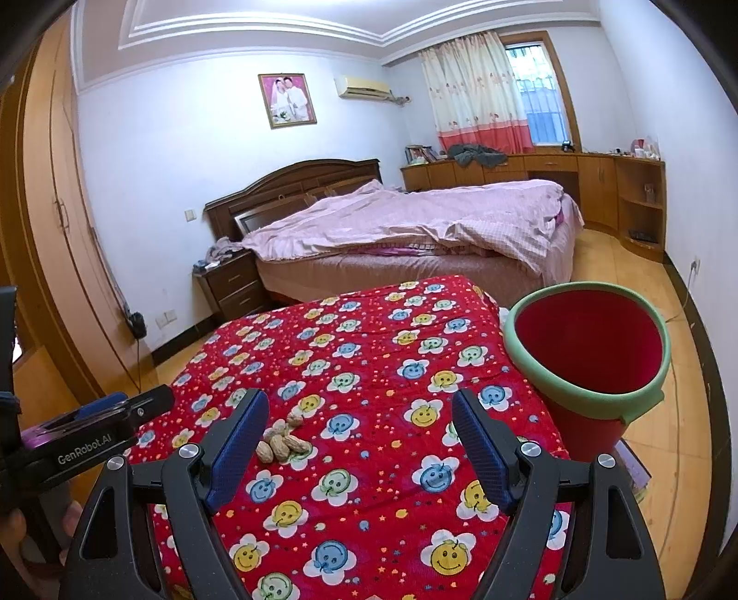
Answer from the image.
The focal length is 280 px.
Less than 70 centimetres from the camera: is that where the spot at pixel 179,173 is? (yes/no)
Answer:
no
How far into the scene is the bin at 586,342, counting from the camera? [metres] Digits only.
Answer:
0.363
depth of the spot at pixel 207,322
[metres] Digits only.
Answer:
2.107
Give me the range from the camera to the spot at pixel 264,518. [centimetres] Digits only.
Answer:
19.4
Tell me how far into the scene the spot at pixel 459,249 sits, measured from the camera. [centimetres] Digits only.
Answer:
94.2
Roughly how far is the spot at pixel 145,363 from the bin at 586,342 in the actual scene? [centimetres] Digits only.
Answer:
194.1
